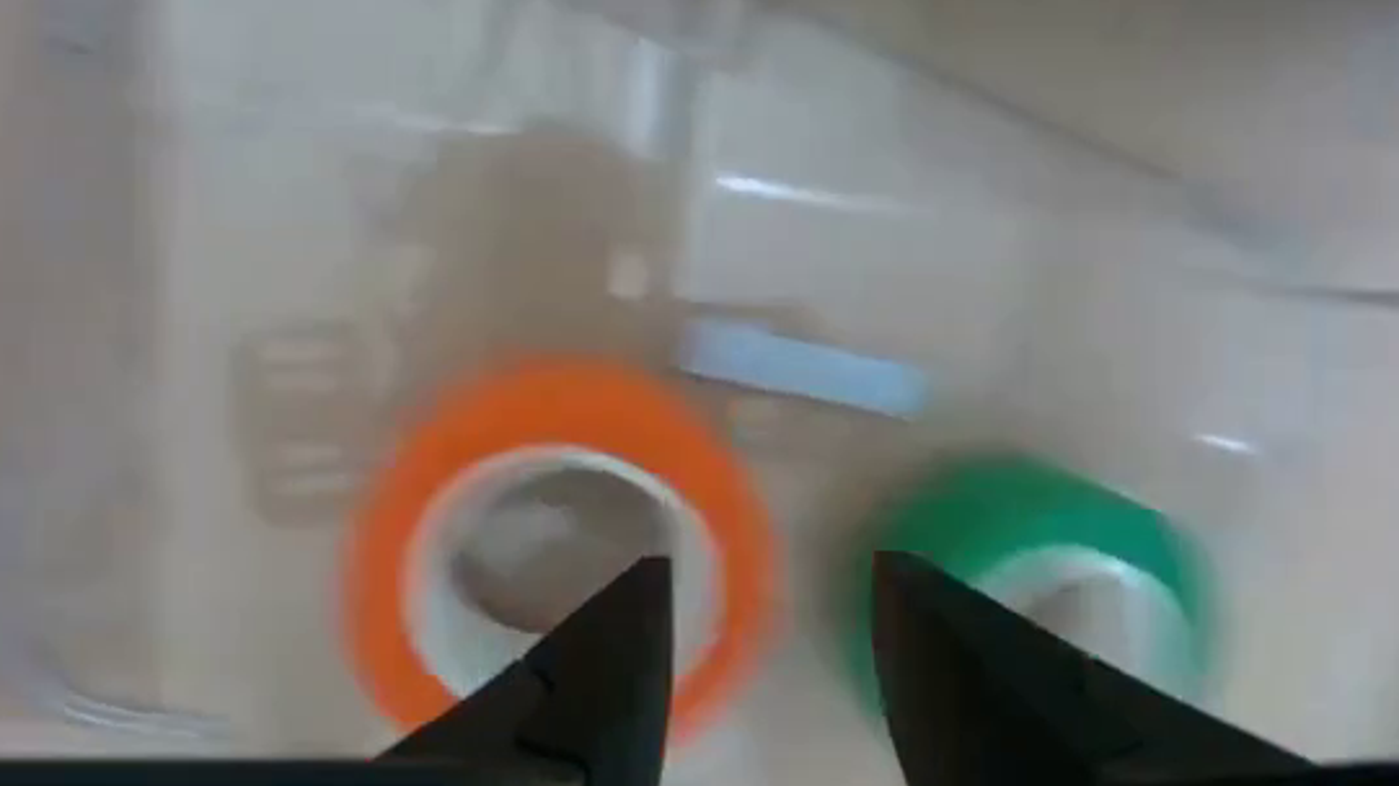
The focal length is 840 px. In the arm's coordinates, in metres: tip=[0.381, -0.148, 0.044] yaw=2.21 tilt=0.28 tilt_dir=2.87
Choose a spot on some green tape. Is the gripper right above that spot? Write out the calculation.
Green tape: pixel (1035, 572)
Where the gripper would land: (700, 504)
Gap right in the picture ~ 0.057 m
Gap up in the picture ~ -0.012 m
Picture right, in the arm's axes = (cos(yaw), sin(yaw)) = (cos(2.21), sin(2.21)) = (-0.597, 0.803)
Picture up, in the arm's axes = (-sin(yaw), cos(yaw)) = (-0.803, -0.597)
Move = gap right * picture right + gap up * picture up = 0.057 * (-0.597, 0.803) + (-0.012) * (-0.803, -0.597) = (-0.024, 0.053) m
Goal = tip + move = (0.381, -0.148) + (-0.024, 0.053) = (0.357, -0.095) m
Distance to move = sqrt((-0.024)**2 + 0.053**2) = 0.058 m
Lined up (within 0.02 m)? 0.058 >= 0.02, so no
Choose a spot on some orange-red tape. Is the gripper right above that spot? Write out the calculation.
Orange-red tape: pixel (562, 554)
Where the gripper would land: (700, 504)
Gap right in the picture ~ -0.024 m
Gap up in the picture ~ -0.010 m
Picture right, in the arm's axes = (cos(yaw), sin(yaw)) = (cos(2.21), sin(2.21)) = (-0.597, 0.803)
Picture up, in the arm's axes = (-sin(yaw), cos(yaw)) = (-0.803, -0.597)
Move = gap right * picture right + gap up * picture up = -0.024 * (-0.597, 0.803) + (-0.010) * (-0.803, -0.597) = (0.022, -0.013) m
Goal = tip + move = (0.381, -0.148) + (0.022, -0.013) = (0.403, -0.161) m
Distance to move = sqrt(0.022**2 + (-0.013)**2) = 0.026 m
Lined up (within 0.02 m)? 0.026 >= 0.02, so no
